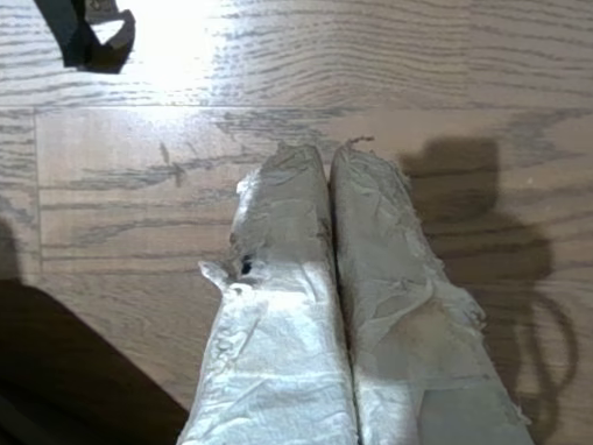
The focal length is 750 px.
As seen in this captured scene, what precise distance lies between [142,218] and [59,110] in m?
0.101

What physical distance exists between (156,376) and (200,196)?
0.496 ft

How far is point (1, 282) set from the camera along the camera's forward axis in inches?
22.82

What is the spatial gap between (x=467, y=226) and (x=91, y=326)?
30.1cm

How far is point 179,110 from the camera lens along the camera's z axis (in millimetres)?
557

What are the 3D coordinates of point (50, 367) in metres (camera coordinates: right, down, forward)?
(-0.197, 0.116, 0.594)

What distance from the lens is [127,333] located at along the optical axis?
59.1cm

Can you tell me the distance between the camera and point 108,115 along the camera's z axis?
1.827ft

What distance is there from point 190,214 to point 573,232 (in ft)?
0.951

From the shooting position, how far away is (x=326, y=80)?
1.818 ft

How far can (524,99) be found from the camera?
559 mm

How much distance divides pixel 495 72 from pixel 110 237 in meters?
0.312

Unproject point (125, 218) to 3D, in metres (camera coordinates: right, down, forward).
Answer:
(-0.132, -0.003, 0.572)

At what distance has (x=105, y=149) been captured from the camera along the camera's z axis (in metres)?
0.561

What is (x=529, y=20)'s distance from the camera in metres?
0.548

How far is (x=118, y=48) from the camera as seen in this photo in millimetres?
547

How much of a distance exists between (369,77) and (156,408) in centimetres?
30.9

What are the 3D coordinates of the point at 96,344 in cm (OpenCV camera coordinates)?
(-15.9, 9.7, 59.2)
